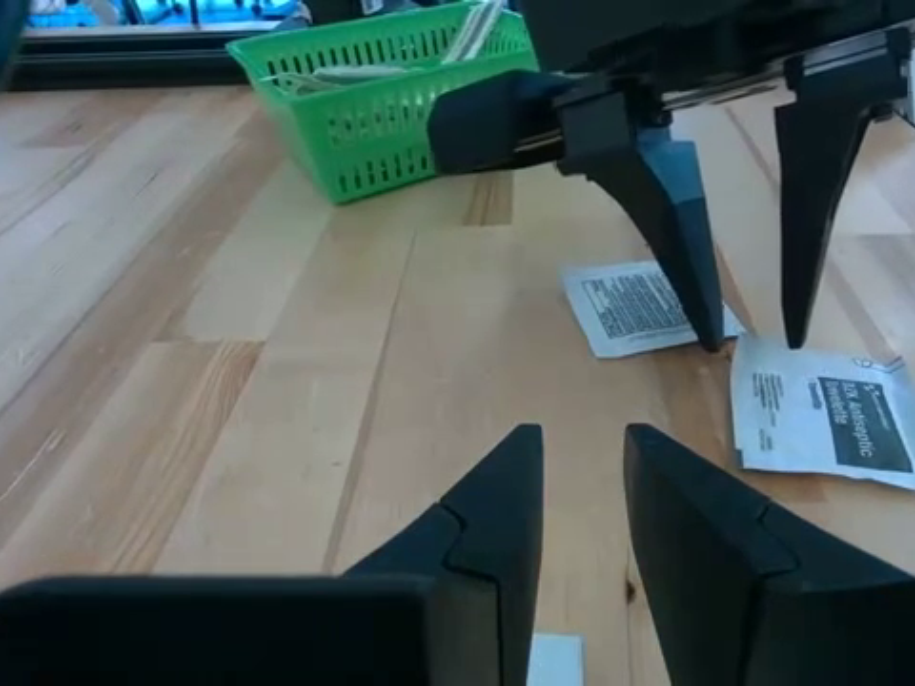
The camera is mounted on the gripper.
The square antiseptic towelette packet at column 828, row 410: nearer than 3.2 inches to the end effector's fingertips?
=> no
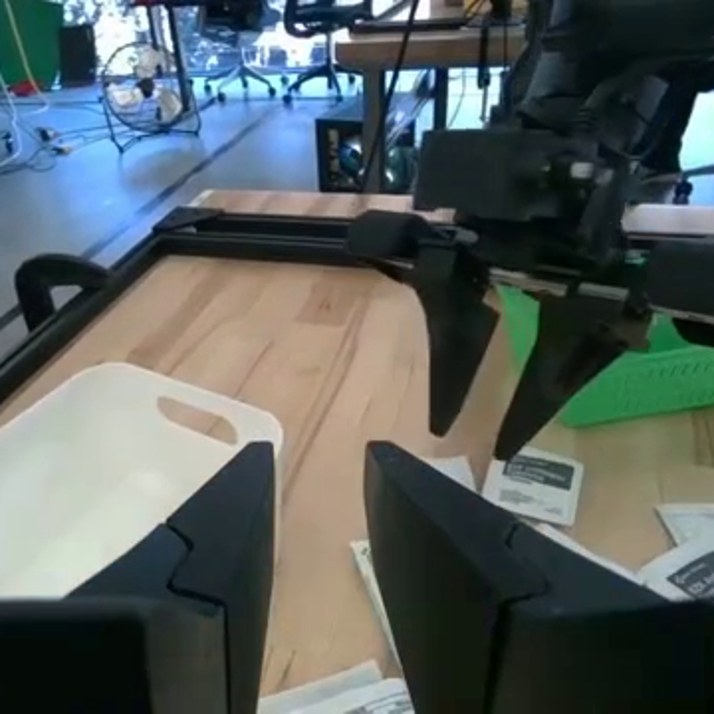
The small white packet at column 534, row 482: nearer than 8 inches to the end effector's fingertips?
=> no
